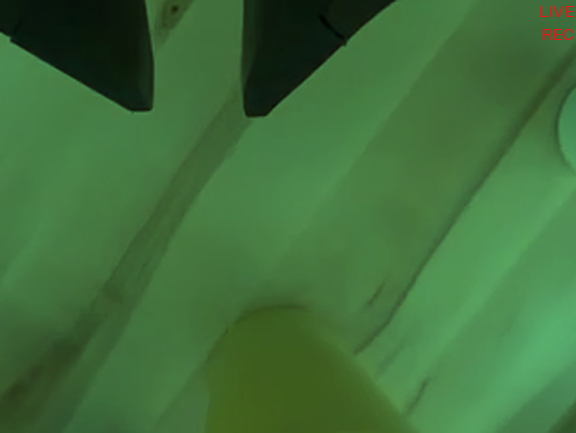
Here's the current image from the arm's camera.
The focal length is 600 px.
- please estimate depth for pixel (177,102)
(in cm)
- I'd estimate 22.4 centimeters.
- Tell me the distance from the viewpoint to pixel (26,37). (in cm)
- The depth is 7.2 centimeters.
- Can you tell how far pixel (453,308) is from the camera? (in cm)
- 27.0 centimeters or so.
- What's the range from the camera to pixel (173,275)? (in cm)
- Its depth is about 24.3 centimeters.
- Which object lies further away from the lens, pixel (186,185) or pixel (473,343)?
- The more distant is pixel (473,343).
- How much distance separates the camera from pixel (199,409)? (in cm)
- Approximately 26.2 centimeters.
